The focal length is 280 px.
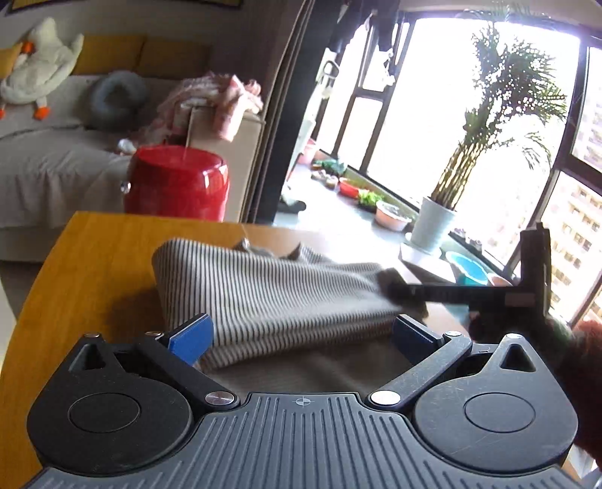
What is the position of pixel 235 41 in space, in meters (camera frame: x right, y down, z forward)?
(-0.382, -1.195, 1.268)

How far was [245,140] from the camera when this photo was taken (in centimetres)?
83.5

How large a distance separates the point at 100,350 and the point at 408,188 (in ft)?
9.461

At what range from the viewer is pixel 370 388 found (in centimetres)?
20.5

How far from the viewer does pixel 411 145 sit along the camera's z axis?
2.558m

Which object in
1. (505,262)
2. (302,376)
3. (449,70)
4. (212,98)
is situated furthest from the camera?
(449,70)

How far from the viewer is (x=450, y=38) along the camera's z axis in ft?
6.133

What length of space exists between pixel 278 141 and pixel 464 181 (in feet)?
4.465

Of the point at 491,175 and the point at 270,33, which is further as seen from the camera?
the point at 491,175

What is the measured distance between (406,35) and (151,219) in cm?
331.0

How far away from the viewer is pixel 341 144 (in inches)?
139.54

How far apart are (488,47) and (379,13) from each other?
4.019 feet

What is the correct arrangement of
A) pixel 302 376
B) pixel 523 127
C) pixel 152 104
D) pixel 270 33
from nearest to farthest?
1. pixel 302 376
2. pixel 270 33
3. pixel 152 104
4. pixel 523 127

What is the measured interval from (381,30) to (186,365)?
3.130 meters

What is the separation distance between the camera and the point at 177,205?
0.536 m

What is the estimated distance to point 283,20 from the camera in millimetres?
839

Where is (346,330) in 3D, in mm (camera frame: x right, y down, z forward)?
(38, 69, 230)

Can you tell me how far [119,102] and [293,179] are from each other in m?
1.931

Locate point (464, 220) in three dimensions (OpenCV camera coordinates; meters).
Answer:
(1.319, -0.233, 2.019)

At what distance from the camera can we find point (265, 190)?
1.550m

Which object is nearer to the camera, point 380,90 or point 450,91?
point 450,91

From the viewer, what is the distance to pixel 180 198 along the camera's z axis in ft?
1.748

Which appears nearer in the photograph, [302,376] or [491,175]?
[302,376]
